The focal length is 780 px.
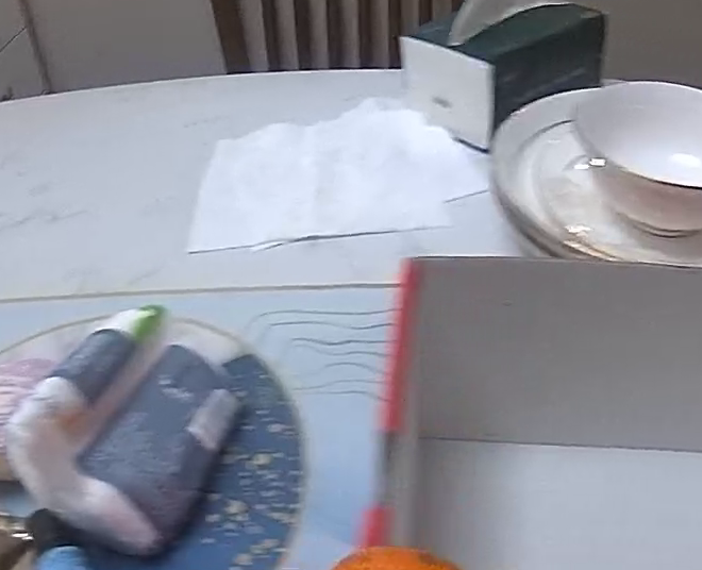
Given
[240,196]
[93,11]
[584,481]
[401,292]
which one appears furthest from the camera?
[93,11]

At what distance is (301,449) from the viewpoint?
0.377 metres

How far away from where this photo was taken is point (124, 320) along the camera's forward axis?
375 millimetres

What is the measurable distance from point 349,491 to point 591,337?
0.430ft

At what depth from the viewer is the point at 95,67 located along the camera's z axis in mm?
1413

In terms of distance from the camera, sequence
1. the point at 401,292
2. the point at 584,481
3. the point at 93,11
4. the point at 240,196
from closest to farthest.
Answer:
the point at 401,292 → the point at 584,481 → the point at 240,196 → the point at 93,11

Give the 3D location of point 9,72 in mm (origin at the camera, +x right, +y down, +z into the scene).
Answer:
(-601, -390, 1278)

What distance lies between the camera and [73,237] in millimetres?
542

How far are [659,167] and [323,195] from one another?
0.221 m

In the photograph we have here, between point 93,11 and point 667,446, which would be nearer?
point 667,446

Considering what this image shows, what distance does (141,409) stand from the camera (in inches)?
14.08

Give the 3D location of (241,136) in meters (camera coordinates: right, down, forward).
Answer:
(-0.086, -0.119, 0.619)

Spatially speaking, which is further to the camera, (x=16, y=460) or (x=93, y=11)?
(x=93, y=11)

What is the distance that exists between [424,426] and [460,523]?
2.01 inches

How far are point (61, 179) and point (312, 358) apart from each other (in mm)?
309

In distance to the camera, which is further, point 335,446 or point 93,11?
point 93,11

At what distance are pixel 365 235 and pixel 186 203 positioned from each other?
139mm

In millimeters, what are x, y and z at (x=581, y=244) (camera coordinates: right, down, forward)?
(124, -24, 417)

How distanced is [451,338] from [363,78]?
1.331ft

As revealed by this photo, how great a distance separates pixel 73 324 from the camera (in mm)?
469

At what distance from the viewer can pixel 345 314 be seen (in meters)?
0.448

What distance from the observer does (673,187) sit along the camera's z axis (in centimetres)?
37.4

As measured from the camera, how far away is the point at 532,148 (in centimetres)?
48.8
